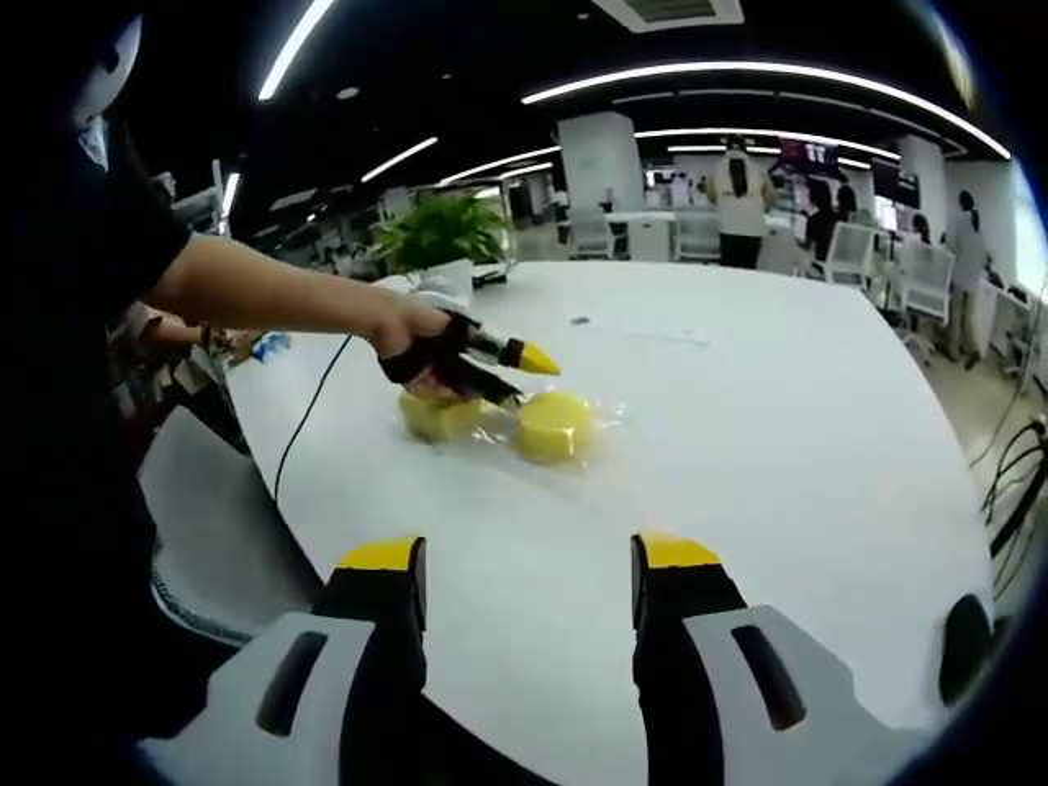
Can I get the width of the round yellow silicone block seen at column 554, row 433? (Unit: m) 0.072 metres
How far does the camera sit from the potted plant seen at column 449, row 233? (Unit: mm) 815 millimetres
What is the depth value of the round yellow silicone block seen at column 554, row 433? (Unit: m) 0.331 metres
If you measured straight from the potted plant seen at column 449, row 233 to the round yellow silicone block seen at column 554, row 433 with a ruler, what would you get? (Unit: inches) 27.3 inches
